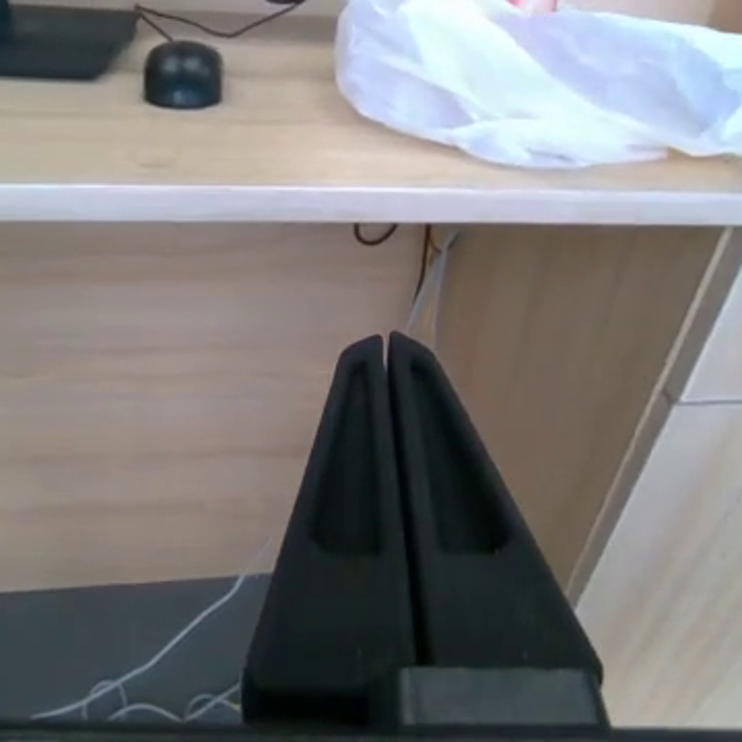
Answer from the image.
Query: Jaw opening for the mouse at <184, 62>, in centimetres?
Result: 4.8 cm.
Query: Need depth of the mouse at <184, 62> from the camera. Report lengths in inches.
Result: 16.8 in.
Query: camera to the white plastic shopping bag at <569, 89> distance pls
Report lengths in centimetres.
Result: 35.6 cm.
